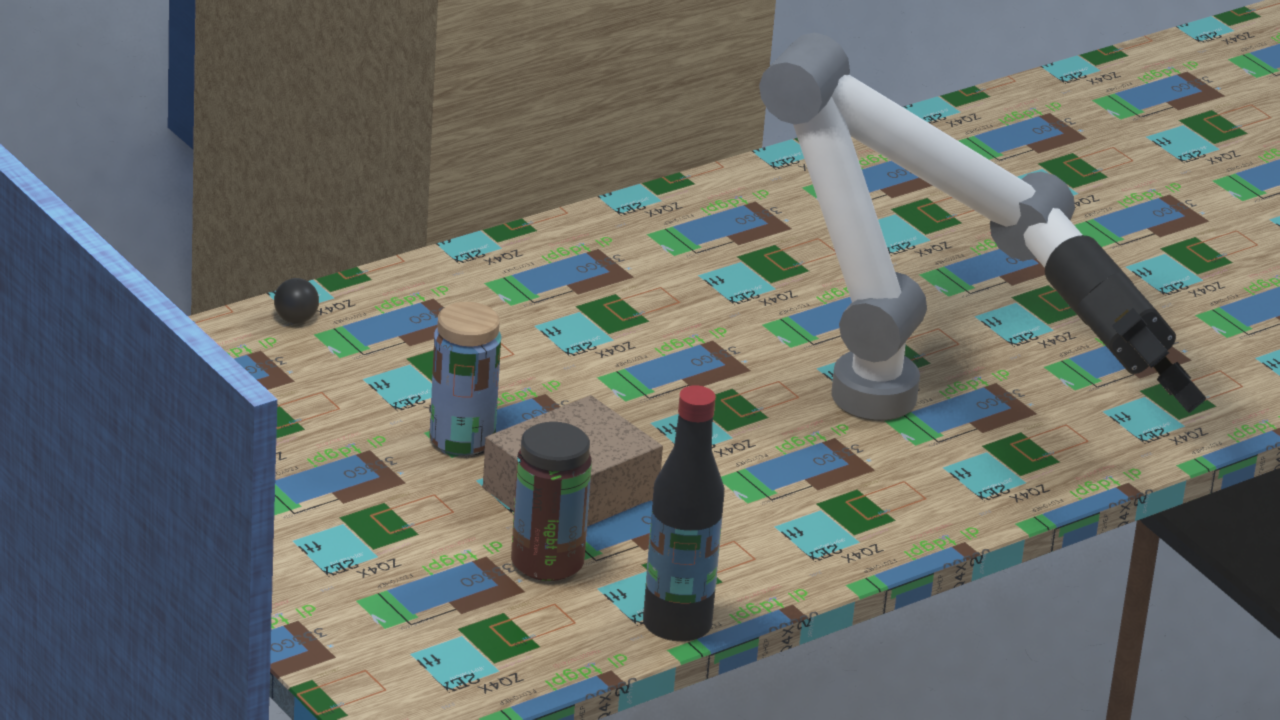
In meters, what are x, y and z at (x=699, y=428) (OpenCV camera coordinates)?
(0.049, 0.057, 3.589)

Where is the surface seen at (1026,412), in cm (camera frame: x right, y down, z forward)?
(36.0, 4.9, 403.0)

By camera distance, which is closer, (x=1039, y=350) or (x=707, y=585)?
(x=707, y=585)

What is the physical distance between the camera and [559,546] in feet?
12.22

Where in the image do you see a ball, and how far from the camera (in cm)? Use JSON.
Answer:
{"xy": [296, 300], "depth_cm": 404.8}

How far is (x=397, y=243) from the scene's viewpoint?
204.52 inches

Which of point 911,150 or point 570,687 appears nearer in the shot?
point 570,687

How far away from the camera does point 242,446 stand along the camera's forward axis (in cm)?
325.0

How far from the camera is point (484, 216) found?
517.0 cm

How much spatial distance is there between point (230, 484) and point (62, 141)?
2.99 metres

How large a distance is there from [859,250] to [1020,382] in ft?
0.80

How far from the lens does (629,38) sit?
516.9 cm

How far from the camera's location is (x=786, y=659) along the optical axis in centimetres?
525.6

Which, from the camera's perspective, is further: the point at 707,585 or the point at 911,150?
the point at 911,150

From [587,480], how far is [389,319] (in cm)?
45.2

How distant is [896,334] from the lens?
155.30 inches

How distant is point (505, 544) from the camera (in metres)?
3.79

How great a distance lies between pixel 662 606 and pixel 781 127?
2.77 metres

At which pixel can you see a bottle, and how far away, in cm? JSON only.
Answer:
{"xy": [685, 527], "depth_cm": 362.4}
